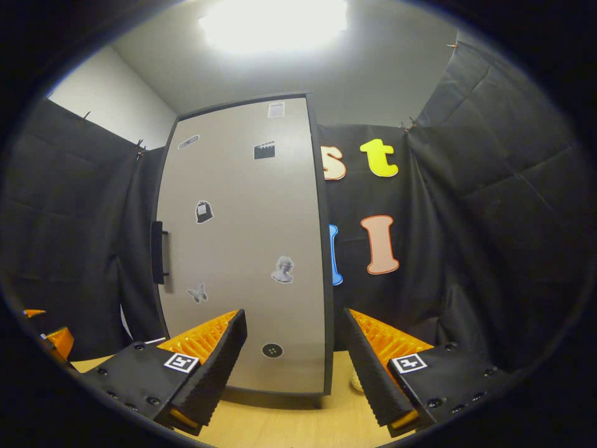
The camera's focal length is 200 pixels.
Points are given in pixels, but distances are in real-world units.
Straight-line distance, pixel (382, 341) to pixel (153, 159): 1.50 m.
In the real scene, pixel (273, 150) and the tall grey sticker-dotted cabinet door at (244, 248) are separated by 0.22 m, point to point.
In this image, the depth of pixel (153, 159) is roughly 1.01 m.
From the lens, the tall grey sticker-dotted cabinet door at (244, 248) is about 0.34 m away.
Seen from the camera, pixel (382, 341) lies at a depth of 0.09 m.
The camera's distance to pixel (273, 150) comes out to 0.36 m.
